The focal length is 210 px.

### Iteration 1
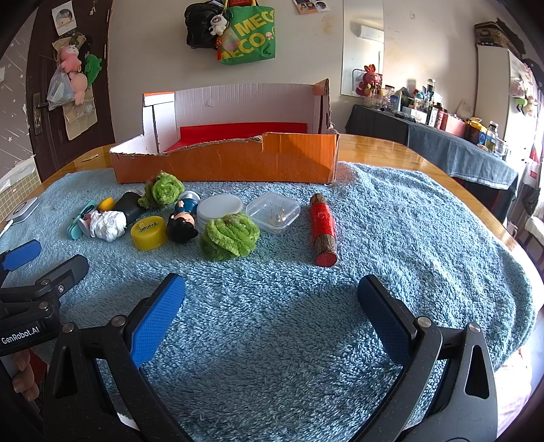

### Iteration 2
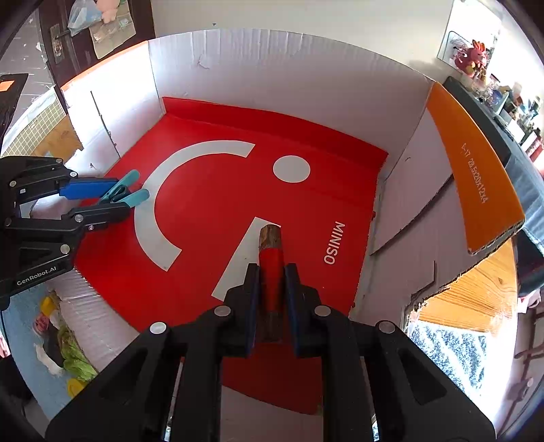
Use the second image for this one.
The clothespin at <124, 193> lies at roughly 14cm from the camera.
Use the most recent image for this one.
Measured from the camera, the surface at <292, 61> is 13cm away.
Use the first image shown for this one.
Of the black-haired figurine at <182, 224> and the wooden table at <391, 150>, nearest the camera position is the black-haired figurine.
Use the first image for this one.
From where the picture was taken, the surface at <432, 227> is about 16cm away.
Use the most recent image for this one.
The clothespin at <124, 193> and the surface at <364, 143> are 21cm apart.
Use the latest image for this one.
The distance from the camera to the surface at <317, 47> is 11cm.
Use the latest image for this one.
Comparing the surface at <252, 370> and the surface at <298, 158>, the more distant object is the surface at <298, 158>.
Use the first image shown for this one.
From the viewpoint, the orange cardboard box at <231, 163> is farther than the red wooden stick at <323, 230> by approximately 8cm.
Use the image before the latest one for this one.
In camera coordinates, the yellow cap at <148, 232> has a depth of 14cm.
